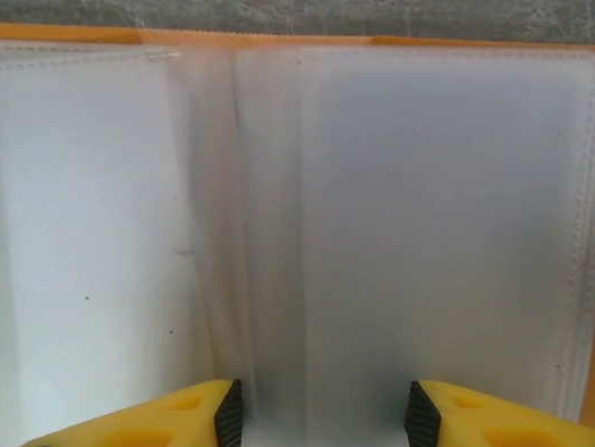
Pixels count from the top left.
Input: How much distance lies between pixel column 456, row 402 and pixel column 91, row 396, point to point?
(A) 0.247m
(B) 0.074m
(C) 0.135m
(D) 0.453m
Output: B
Input: What distance is there between pixel column 32, row 158 and pixel column 2, row 241?
Output: 0.018m.
Input: Say the depth of pixel column 2, row 241.
(A) 0.091m
(B) 0.042m
Output: A
Input: How far back from the lens is pixel column 32, row 158?
(A) 0.122m
(B) 0.087m
Output: B
Input: Is pixel column 314, row 91 more than 0.12m from where the picture was taken?
(A) Yes
(B) No
Output: B
Input: distance from pixel column 100, row 406 to pixel column 0, row 145?
(A) 0.021m
(B) 0.013m
(C) 0.034m
(D) 0.056m
Output: D
Input: how far away is pixel column 100, row 406 from the camera in this shot
(A) 0.195m
(B) 0.095m
(C) 0.400m
Output: B
Input: Is pixel column 91, row 396 at less than 0.04m from the camera?
(A) Yes
(B) No
Output: B
